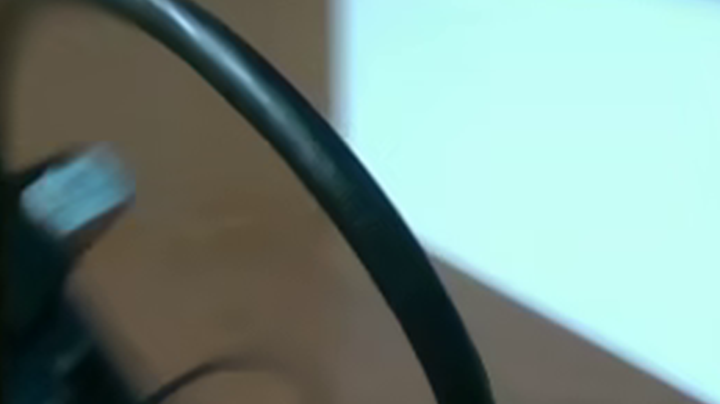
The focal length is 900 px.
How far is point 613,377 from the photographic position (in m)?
0.803

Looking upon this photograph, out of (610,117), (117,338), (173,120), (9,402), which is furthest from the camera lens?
(173,120)

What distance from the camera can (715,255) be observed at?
0.740m

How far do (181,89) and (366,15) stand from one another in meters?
0.233

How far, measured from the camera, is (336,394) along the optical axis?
2.598 ft

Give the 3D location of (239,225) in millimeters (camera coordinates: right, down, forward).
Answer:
(-141, 28, 1118)

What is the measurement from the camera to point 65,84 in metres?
0.969

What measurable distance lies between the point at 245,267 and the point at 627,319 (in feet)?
1.379

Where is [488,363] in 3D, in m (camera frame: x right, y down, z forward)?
(0.121, 0.150, 0.827)

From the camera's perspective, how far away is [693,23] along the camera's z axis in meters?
0.717

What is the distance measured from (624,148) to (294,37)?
0.444 metres

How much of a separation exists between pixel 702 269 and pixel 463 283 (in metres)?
0.290

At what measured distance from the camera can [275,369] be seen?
0.827 metres

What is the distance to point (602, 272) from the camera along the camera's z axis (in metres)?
0.855

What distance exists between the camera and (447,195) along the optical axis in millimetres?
1029

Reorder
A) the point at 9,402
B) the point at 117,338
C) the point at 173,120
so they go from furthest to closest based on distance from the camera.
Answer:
1. the point at 173,120
2. the point at 117,338
3. the point at 9,402

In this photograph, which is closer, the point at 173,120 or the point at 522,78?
the point at 522,78

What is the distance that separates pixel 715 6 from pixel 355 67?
1.703 feet

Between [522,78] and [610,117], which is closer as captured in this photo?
[610,117]

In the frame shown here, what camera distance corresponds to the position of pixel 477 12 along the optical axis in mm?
928

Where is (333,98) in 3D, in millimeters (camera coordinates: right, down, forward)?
(-29, -130, 1135)

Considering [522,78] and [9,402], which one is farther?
[522,78]

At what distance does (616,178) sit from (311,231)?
1.373 ft
